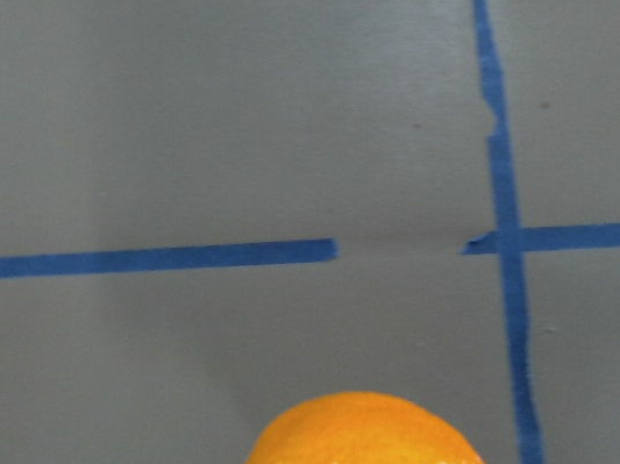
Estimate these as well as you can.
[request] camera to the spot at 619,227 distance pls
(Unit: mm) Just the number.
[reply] 222
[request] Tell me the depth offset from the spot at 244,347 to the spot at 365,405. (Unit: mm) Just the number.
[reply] -66
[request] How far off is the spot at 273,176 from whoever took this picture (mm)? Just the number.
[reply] 240
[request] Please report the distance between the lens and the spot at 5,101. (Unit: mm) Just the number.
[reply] 257
